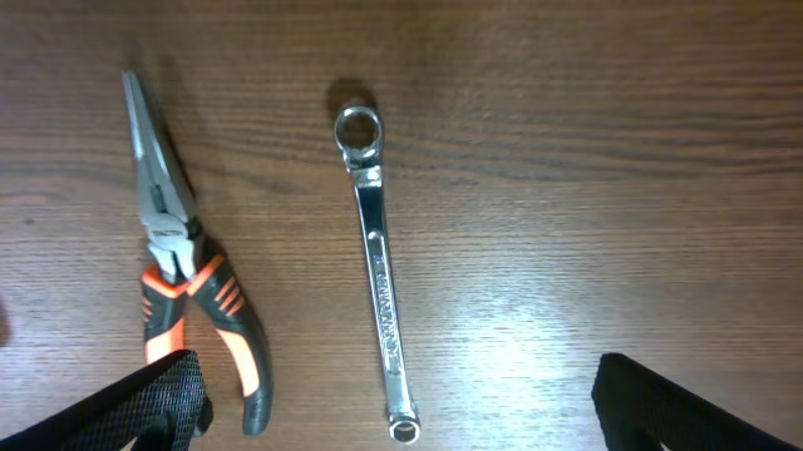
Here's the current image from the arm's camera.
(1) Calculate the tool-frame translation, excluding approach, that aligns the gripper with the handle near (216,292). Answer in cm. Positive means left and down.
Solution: 7.6, 2.5
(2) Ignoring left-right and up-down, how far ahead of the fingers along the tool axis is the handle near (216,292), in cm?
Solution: 6.9
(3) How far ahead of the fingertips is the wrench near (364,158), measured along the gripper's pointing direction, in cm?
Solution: 8.0
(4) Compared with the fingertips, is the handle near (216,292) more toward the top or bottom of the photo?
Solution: Top.
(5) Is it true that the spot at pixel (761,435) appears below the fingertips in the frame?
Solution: Yep.
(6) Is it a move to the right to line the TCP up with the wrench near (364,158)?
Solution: Nope.
